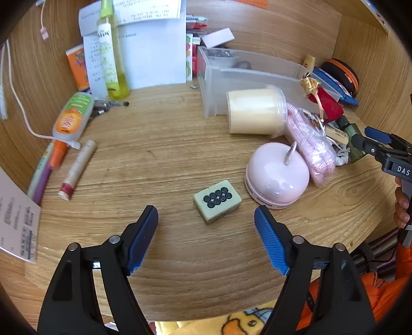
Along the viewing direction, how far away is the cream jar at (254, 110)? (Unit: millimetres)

Approximately 158 mm.

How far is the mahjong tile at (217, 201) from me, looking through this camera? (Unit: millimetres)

It's roughly 124 mm from the lens.

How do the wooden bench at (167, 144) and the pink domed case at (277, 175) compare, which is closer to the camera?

the pink domed case

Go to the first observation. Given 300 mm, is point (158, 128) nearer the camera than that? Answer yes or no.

yes

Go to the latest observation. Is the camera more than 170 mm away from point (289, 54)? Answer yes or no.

yes

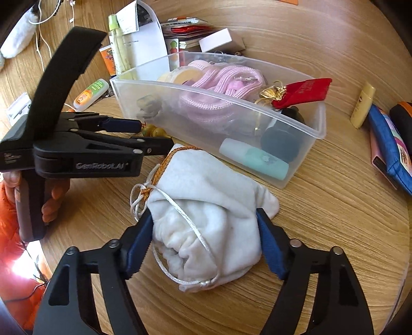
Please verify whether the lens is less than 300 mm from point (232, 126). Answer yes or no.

yes

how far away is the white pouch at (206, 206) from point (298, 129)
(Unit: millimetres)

Estimated: 76 mm.

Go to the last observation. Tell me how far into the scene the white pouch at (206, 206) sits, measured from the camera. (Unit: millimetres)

That's 97 mm.

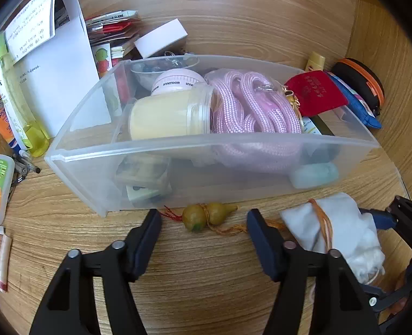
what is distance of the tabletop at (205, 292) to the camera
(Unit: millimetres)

The tabletop at (205, 292) sits about 90 mm away.

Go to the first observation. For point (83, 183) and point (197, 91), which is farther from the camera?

It's point (197, 91).

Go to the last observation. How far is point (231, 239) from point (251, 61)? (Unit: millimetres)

Just about 202 mm.

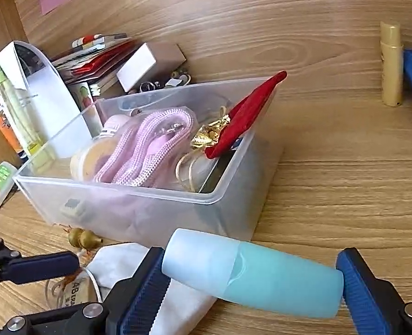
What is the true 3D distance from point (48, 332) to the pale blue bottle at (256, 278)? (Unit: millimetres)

They're about 75 mm apart.

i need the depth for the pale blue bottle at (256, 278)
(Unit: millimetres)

I'd estimate 97 mm.

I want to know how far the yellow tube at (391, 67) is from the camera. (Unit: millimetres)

Roughly 257 mm.

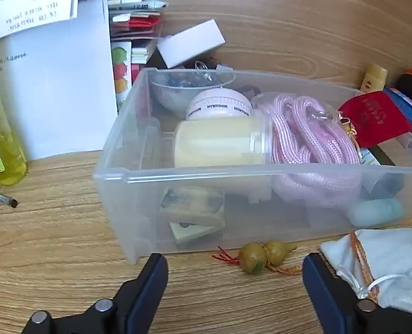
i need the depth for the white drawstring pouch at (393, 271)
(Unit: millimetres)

Around 103 mm.

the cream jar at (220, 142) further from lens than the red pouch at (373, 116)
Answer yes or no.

no

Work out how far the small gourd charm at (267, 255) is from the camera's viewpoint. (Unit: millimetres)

The small gourd charm at (267, 255) sits about 141 mm away.

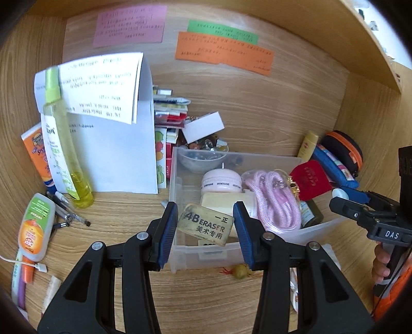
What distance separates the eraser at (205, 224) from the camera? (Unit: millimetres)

The eraser at (205, 224) sits about 110 mm away.

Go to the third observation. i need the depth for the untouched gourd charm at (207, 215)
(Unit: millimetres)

Approximately 113 mm.

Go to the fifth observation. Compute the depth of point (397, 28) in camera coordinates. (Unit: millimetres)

298 mm or so.

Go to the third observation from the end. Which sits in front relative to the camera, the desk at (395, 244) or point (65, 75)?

That would be the desk at (395, 244).

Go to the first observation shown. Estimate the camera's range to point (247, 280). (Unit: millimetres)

Close to 99 mm.

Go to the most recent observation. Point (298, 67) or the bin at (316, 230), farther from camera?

Point (298, 67), it's more distant.

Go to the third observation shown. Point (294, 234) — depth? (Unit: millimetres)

Depth: 94 mm.

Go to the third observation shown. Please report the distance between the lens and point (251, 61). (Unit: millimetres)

I'd estimate 176 mm.

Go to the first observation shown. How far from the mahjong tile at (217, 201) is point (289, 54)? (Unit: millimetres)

Best guess: 530 mm.

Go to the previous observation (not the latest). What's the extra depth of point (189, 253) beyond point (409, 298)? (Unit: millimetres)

70 mm farther.

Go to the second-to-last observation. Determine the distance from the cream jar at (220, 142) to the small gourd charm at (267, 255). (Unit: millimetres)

Somewhere around 79 mm.

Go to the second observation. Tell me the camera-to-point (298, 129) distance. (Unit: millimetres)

Estimated at 85 mm.

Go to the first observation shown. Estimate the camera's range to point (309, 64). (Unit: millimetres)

It's about 350 mm away.

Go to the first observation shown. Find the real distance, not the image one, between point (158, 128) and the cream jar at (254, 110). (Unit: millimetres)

That's roughly 124 mm.

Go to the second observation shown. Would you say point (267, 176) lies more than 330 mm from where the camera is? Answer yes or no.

no

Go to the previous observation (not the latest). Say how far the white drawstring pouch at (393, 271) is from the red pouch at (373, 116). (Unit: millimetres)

Roughly 165 mm.

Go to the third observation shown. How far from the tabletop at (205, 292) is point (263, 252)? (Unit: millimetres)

They're about 52 mm apart.

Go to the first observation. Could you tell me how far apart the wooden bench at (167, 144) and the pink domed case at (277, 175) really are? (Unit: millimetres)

I'd say 127 mm.

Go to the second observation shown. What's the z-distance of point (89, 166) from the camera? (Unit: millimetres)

Depth: 84 mm.

